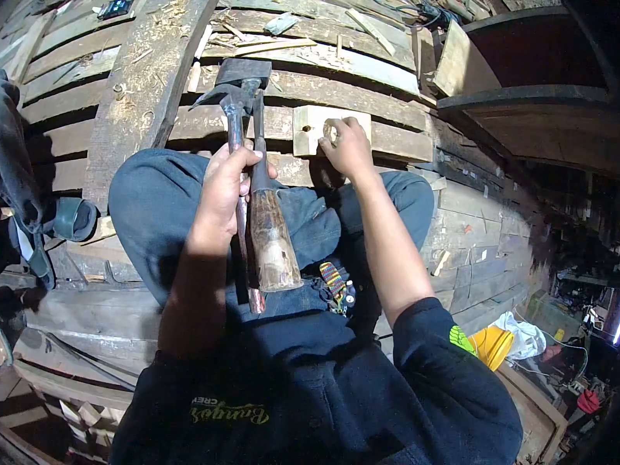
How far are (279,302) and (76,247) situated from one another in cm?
60.9

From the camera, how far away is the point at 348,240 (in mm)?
464

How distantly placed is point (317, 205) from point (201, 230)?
0.910 ft

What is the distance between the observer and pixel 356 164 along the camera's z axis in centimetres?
38.5

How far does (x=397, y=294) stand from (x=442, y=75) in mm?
681

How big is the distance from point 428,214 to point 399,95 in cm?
33.6

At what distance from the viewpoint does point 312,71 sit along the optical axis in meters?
0.45

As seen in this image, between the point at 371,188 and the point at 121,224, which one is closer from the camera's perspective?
the point at 121,224

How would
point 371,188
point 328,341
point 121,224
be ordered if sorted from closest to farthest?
1. point 121,224
2. point 328,341
3. point 371,188

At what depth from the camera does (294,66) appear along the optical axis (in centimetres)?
43.6

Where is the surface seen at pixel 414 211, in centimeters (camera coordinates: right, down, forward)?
(20.5, -4.2, 43.4)

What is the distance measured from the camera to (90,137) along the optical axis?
0.830 feet

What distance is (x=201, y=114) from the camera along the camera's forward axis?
0.40 meters

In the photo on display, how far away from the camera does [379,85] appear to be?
0.51 m

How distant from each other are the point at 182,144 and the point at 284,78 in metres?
0.29

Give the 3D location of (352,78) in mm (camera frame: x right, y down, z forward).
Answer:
(111, -367, 478)

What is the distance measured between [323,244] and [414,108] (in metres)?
0.47

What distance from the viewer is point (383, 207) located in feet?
1.20

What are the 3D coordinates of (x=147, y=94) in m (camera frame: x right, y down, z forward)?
(-0.265, -0.237, 0.281)

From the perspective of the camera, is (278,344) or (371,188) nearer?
(278,344)

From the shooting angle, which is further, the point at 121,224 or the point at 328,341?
the point at 328,341

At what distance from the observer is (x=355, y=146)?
1.281ft

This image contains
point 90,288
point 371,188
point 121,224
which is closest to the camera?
point 121,224
